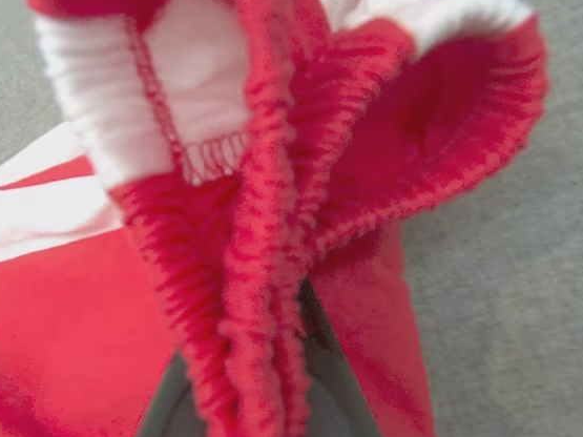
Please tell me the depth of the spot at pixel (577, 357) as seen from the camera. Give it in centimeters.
It's about 12.5 centimeters away.
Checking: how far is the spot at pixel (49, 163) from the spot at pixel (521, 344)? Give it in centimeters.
It comes to 17.9 centimeters.
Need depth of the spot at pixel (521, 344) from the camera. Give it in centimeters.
Roughly 12.9 centimeters.
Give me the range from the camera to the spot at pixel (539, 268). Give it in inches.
I'd estimate 5.2 inches.
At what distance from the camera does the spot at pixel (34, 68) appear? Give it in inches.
Maybe 9.4 inches.
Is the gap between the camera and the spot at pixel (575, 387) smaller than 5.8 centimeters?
Nope
